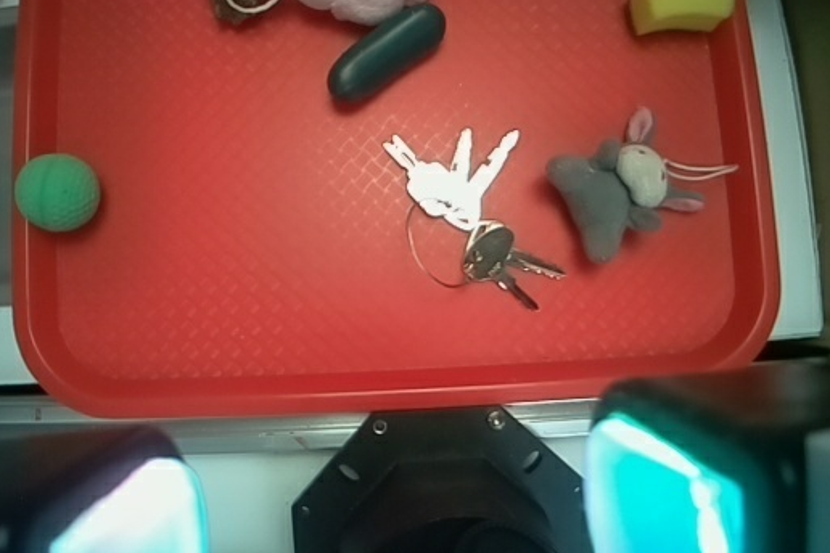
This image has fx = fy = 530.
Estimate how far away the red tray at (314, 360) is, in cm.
29.1
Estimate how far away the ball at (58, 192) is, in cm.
24.3
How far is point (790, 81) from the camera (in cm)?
30.8
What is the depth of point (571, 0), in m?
0.30
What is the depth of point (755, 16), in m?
0.31
